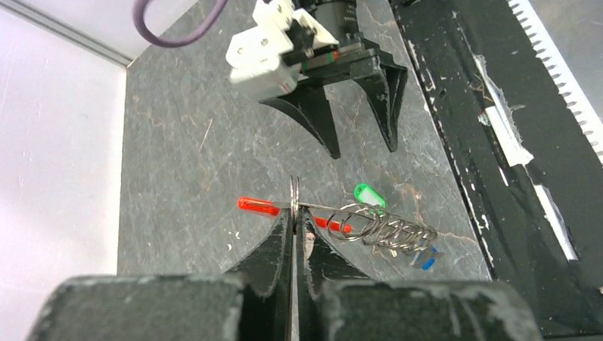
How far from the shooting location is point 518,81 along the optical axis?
34.2 centimetres

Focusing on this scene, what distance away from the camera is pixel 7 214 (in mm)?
612

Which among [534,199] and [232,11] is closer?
[534,199]

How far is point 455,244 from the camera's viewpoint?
34.2cm

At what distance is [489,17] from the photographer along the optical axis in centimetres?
37.5

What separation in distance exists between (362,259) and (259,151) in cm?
24.6

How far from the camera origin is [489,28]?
37.2 centimetres

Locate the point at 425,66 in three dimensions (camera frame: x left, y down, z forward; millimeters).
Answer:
(-154, -130, 408)

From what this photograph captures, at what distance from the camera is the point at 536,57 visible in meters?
0.338

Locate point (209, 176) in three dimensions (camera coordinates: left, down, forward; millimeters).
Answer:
(168, 11, 596)

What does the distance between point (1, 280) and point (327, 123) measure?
0.654m

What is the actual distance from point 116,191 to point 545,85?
0.846 meters

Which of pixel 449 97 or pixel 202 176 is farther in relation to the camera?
pixel 202 176

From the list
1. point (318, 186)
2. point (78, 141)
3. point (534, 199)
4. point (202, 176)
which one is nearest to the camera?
point (534, 199)

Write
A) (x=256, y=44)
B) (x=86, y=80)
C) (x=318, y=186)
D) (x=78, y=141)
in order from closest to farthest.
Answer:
(x=256, y=44)
(x=318, y=186)
(x=78, y=141)
(x=86, y=80)

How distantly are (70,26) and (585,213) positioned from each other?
3.526 feet

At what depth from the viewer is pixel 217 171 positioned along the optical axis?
587 mm

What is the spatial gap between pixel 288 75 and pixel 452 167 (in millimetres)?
241

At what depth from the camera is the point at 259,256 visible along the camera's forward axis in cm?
9.2

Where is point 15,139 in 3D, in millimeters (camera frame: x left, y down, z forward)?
(591, -64, 665)

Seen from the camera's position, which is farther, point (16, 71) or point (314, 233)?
point (16, 71)

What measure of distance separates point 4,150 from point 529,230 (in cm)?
88.2

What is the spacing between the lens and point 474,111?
362 millimetres
